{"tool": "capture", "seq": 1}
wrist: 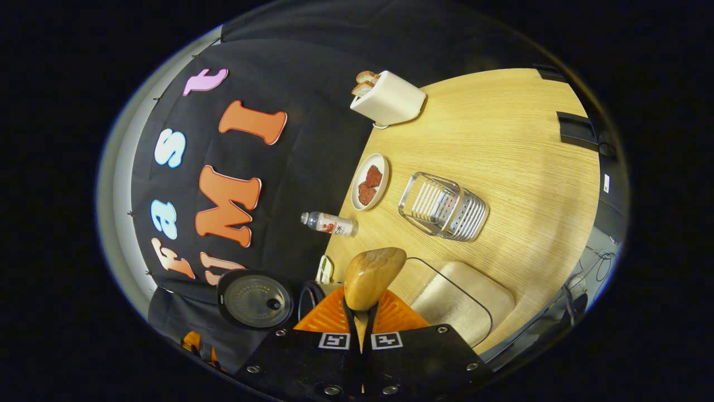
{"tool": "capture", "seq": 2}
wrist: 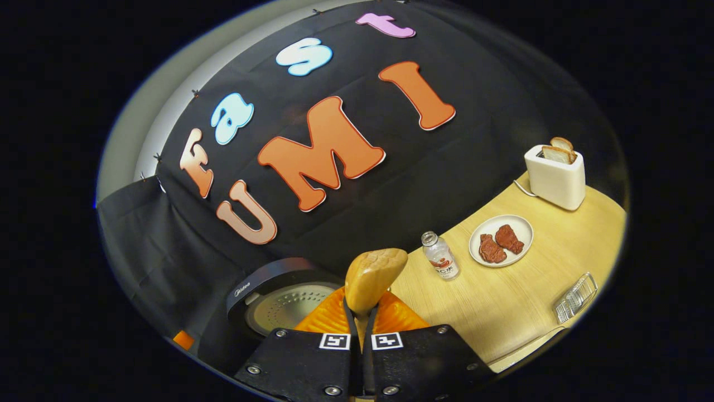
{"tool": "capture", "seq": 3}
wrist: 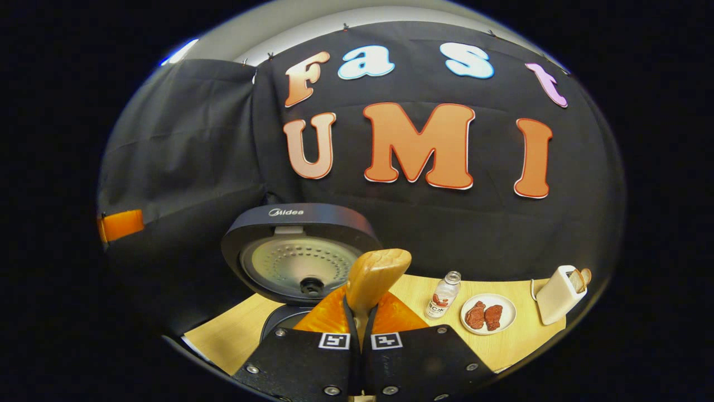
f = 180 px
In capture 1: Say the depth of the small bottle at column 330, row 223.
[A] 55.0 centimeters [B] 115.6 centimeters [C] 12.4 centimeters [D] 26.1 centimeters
A

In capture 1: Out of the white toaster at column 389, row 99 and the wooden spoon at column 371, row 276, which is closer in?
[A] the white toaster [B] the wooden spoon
B

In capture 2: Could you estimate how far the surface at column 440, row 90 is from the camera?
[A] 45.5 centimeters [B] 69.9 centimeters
A

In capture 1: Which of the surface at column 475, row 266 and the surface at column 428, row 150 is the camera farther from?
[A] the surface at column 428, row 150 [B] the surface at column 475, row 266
A

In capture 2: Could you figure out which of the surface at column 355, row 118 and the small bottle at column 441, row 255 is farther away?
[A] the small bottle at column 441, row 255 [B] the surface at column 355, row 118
B

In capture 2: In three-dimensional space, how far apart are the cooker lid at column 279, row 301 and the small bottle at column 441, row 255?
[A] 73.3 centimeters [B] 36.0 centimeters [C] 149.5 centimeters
B

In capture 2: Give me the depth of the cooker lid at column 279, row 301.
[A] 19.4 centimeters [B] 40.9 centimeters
A

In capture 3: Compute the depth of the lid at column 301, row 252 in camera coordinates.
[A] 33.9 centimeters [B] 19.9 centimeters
B

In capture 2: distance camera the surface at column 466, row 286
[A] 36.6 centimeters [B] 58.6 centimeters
A

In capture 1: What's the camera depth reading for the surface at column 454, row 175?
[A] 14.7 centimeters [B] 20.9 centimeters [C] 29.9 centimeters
C

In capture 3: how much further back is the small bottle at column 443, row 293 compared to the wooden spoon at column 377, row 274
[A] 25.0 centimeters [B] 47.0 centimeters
A

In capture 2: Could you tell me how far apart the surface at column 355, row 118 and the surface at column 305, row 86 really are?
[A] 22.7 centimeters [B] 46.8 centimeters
A

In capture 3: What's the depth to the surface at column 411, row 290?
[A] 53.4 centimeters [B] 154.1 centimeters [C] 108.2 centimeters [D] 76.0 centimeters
A

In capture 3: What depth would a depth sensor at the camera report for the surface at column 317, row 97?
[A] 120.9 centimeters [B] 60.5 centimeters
B

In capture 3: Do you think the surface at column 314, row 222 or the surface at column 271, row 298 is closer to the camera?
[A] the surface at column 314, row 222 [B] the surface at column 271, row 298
A

